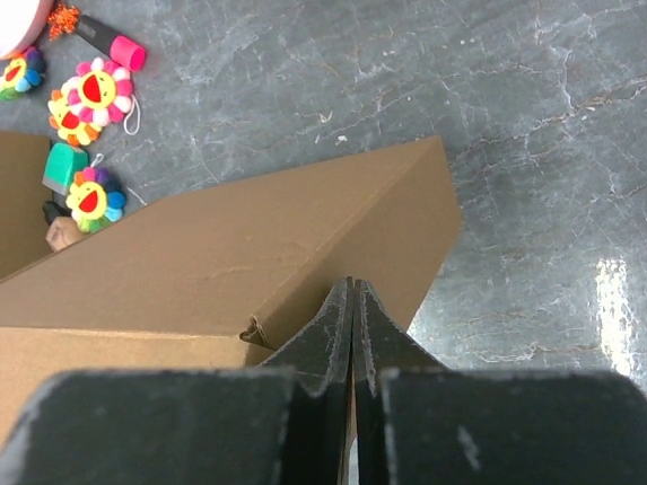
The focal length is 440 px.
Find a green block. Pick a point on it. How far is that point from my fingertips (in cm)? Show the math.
Where the fingertips would meet: pixel (353, 288), depth ~ 14.9 cm
Green block: pixel (66, 160), depth ~ 47.5 cm
Forward = object depth - fingertip depth = 47.5 - 14.9 = 32.6 cm
Right of the fingertips ~ -31.7 cm
Down from the fingertips ~ -9.2 cm
Distance = sqrt(forward**2 + right**2 + down**2) = sqrt(32.6**2 + (-31.7)**2 + (-9.2)**2) = 46.4 cm
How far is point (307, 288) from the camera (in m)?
0.14
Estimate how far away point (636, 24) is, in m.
0.28
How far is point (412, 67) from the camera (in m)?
0.34
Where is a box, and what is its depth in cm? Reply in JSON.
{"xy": [207, 279], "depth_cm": 16.0}
